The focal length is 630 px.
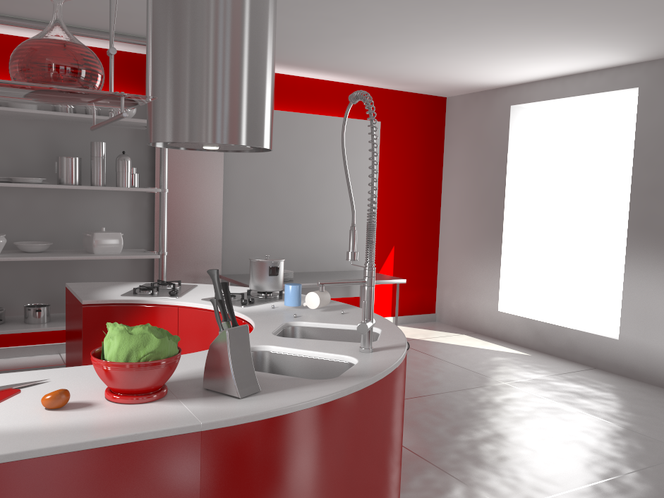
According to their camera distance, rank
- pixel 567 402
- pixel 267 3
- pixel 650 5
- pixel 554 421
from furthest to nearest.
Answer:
1. pixel 567 402
2. pixel 554 421
3. pixel 650 5
4. pixel 267 3

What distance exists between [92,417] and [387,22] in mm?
3496

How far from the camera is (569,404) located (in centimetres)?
448

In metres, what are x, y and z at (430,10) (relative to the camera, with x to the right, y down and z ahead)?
(0.62, -1.49, 3.93)

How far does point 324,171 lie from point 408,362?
2021 millimetres

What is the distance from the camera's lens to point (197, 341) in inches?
120

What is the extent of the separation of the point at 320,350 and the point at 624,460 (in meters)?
2.30

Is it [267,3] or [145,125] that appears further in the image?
[145,125]

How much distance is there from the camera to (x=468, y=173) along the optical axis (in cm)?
689

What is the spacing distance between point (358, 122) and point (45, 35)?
4.96 meters

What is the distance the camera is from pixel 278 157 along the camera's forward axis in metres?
5.87

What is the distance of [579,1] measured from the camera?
366cm

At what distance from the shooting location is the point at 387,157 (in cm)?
685

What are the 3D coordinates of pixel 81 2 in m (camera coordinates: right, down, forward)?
(-1.60, -1.58, 4.02)

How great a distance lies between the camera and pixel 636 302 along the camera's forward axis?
5158 millimetres

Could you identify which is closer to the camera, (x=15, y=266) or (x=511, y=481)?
(x=511, y=481)

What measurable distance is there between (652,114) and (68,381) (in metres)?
4.88

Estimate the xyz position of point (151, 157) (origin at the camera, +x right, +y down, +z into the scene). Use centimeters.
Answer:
(-153, -77, 529)

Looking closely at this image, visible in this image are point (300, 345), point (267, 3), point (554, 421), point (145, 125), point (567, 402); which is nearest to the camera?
point (300, 345)

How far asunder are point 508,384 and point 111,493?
4036 mm

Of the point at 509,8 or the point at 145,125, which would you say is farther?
the point at 145,125

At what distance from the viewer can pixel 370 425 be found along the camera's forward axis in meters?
1.90

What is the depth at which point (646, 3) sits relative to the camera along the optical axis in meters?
3.65
